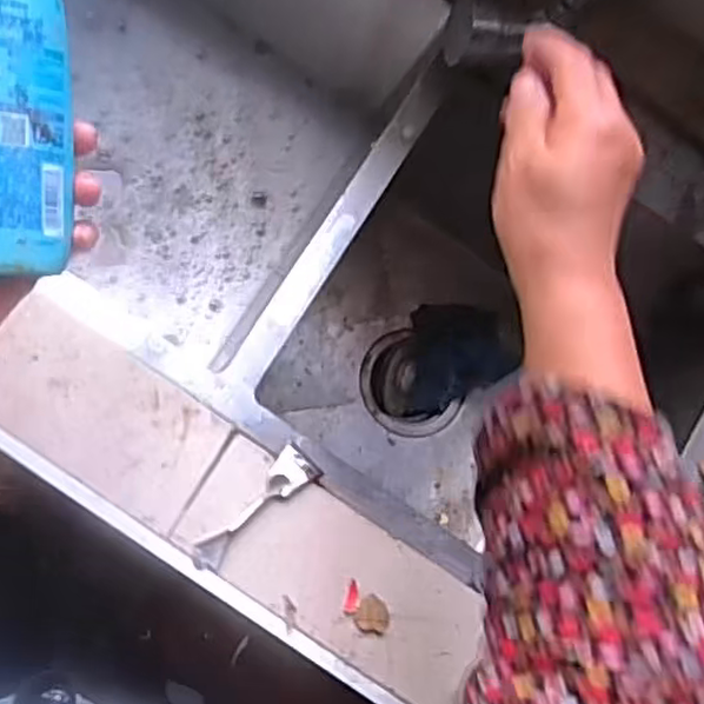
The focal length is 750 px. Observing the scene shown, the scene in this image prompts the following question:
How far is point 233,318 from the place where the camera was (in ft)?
2.360

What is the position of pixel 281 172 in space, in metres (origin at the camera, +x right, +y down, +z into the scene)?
(-0.082, -0.173, 0.770)

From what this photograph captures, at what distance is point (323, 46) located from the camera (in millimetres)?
768

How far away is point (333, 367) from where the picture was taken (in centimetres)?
77.7

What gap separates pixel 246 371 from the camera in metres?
0.554

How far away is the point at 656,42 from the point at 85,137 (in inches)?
18.81

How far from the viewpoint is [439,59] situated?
62.9 centimetres

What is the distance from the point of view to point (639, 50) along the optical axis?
671 mm

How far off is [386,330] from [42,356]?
1.298ft

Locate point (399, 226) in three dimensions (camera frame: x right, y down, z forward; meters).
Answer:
(0.032, -0.120, 0.808)

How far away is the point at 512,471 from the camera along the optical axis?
0.403m

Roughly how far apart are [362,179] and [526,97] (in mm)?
172

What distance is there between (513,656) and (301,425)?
414 millimetres

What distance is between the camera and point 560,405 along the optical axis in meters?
0.389

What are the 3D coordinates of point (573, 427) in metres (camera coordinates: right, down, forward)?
(0.094, 0.038, 0.381)

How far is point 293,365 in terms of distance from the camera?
2.467 feet
